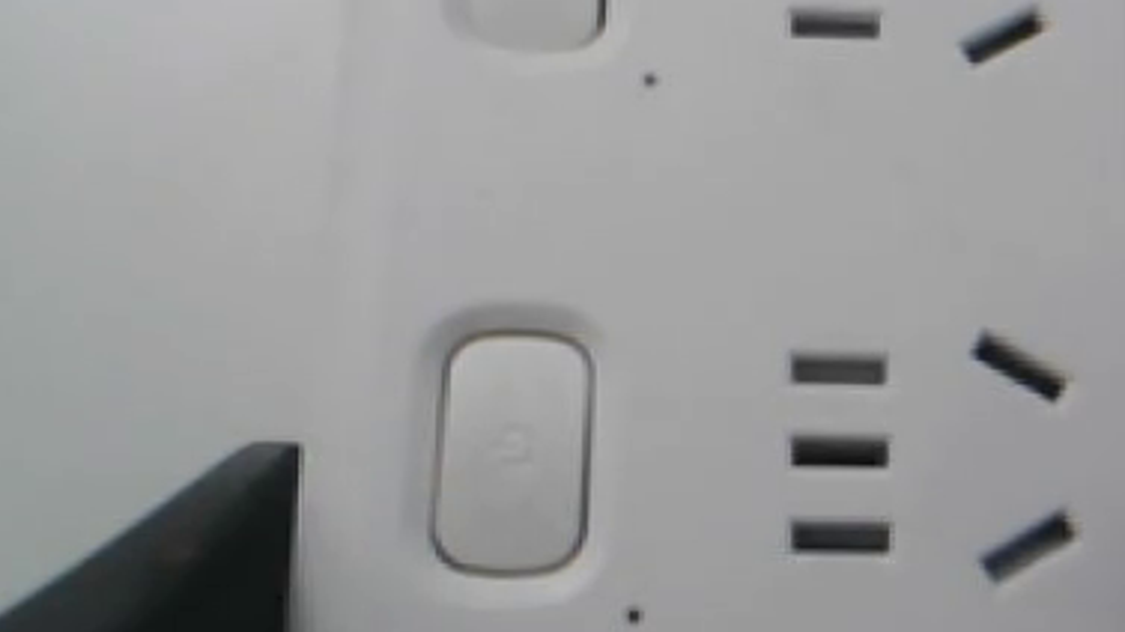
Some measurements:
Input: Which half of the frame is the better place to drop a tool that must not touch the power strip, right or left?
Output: left
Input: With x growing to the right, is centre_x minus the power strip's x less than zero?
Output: yes
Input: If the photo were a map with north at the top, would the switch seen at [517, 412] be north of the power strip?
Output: yes
